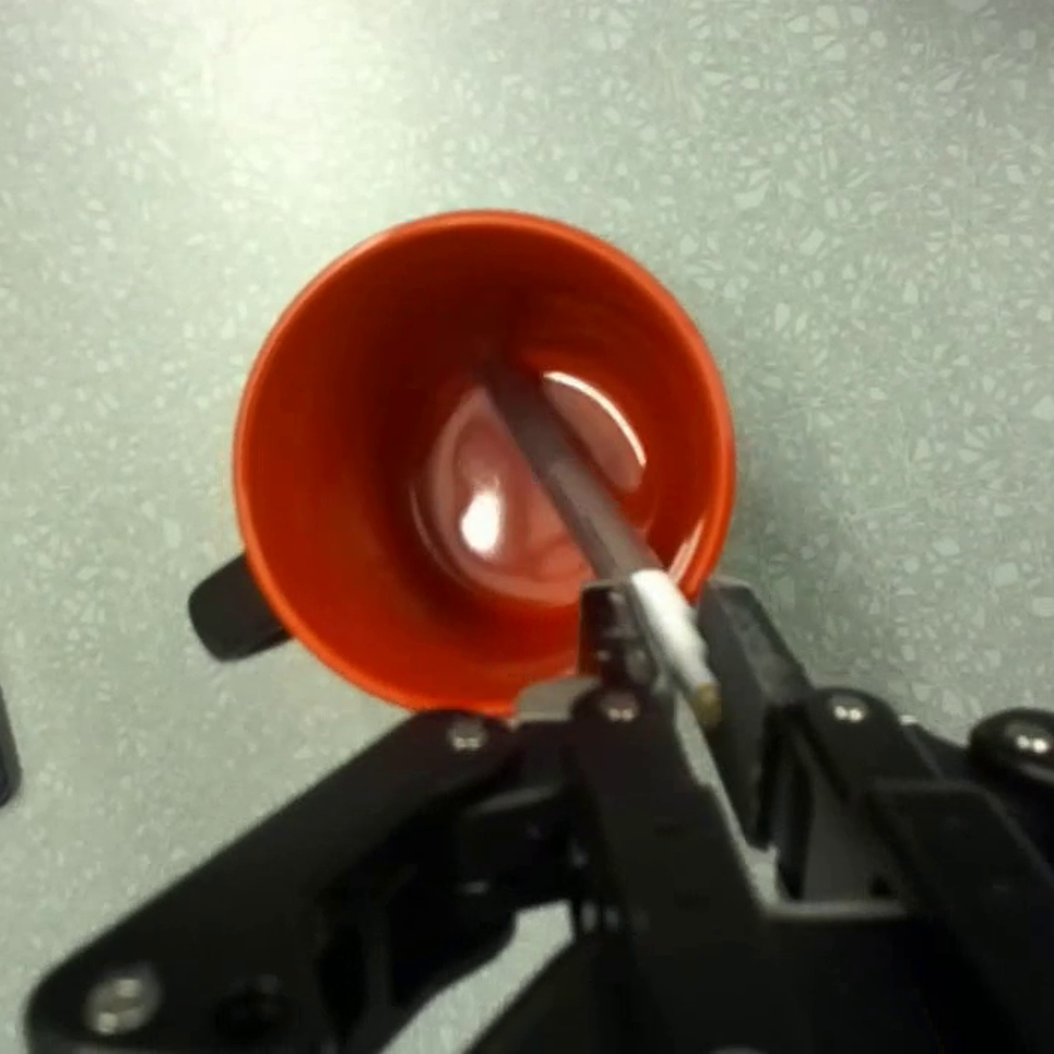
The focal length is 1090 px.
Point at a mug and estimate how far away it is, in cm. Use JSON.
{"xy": [410, 566], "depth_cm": 24.8}
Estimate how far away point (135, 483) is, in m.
0.292
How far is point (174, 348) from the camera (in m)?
0.290
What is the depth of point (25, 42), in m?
0.301
